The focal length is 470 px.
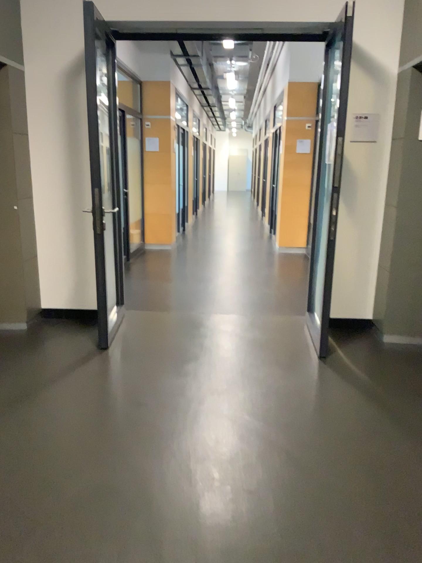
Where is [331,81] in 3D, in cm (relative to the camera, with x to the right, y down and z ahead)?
(95, -156, 372)

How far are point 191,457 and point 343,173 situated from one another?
2649mm

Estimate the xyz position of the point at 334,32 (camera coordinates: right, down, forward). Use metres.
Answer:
(0.89, -1.81, 3.45)

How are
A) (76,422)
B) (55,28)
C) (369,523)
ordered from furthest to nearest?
(55,28), (76,422), (369,523)

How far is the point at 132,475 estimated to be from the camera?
2.17 metres

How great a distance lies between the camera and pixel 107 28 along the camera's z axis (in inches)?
151

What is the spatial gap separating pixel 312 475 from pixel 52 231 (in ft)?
9.76

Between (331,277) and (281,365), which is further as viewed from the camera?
(331,277)

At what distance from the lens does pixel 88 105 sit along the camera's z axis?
3809 mm

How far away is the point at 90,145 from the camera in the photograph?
3.90 meters

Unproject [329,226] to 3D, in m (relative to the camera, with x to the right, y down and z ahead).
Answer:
(0.97, -0.44, 3.87)

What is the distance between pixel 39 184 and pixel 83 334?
132 cm

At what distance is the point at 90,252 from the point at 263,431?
2.31m

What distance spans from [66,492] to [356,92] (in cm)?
341

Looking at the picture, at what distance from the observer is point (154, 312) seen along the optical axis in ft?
14.6

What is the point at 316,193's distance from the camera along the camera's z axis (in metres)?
4.09

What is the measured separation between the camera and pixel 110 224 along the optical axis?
412cm

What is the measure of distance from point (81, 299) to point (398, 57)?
3.20 meters

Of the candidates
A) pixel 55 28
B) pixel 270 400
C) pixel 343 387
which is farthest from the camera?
pixel 55 28

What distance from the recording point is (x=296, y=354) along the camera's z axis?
11.8 ft

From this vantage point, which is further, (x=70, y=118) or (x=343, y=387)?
(x=70, y=118)

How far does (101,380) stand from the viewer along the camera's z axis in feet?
10.2

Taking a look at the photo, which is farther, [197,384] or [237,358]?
[237,358]
